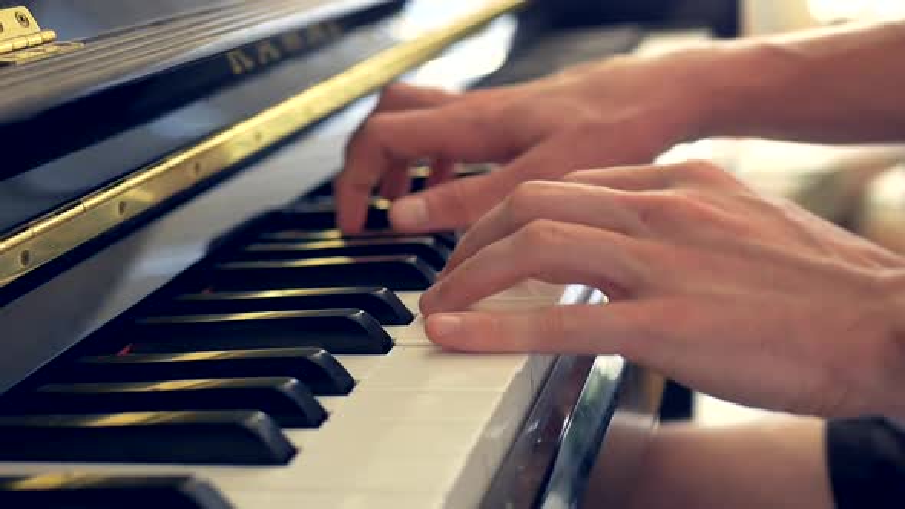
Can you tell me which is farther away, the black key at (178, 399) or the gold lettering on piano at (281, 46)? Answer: the gold lettering on piano
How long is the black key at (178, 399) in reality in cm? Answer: 9.0 centimetres
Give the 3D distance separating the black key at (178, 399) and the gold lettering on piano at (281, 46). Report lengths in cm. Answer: 20.5 centimetres
